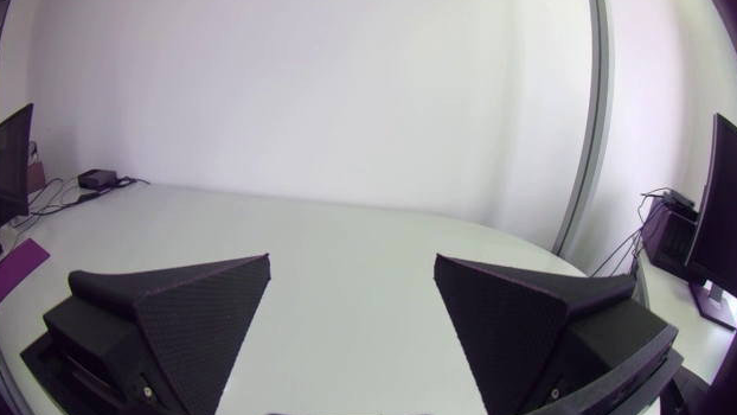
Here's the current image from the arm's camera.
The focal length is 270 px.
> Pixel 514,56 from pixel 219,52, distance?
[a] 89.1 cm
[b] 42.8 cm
a
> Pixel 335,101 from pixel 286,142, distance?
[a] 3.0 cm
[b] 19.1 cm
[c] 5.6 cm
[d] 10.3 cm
b
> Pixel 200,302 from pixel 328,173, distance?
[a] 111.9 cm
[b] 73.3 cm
b
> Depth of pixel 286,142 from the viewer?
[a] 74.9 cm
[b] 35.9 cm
a
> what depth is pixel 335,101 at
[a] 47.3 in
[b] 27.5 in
b
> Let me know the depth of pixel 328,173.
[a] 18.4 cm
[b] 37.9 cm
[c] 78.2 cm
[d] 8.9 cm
c
